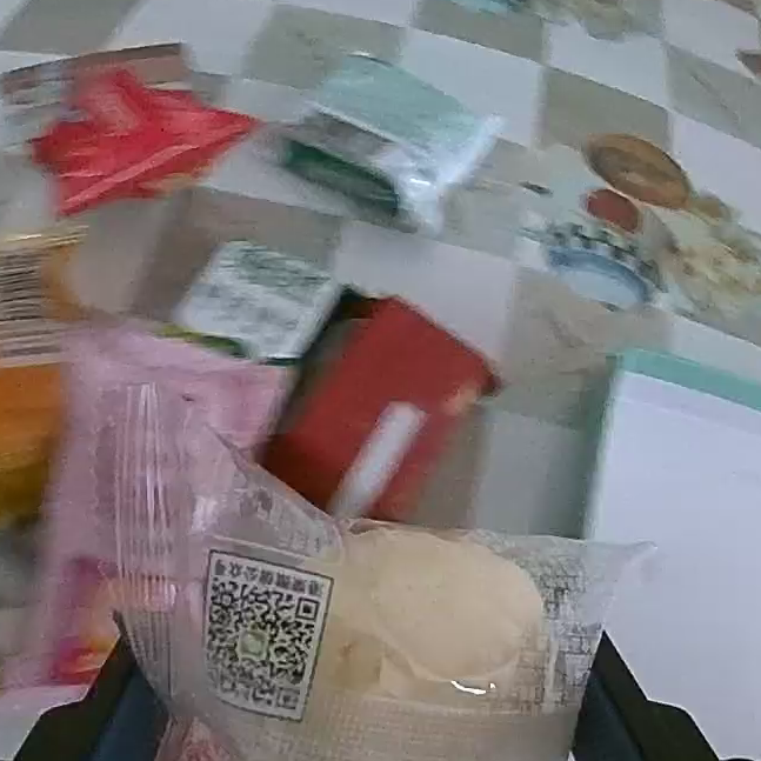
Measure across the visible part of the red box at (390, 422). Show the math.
Actual size ≈ 4.6 cm
Edges: (311, 370), (439, 455)
Size in the image = √((439 - 311)² + (455 - 370)²) = 154 px
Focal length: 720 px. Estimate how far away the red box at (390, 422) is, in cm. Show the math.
Distance = focal length · actual size / size in the image = 720 · 4.6 / 154 = 21.5 cm
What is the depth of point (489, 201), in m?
0.27
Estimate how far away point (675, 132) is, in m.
0.30
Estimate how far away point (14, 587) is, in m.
0.21
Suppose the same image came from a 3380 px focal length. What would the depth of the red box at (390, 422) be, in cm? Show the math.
Distance = focal length · actual size / size in the image = 3380 · 4.6 / 154 = 101.0 cm
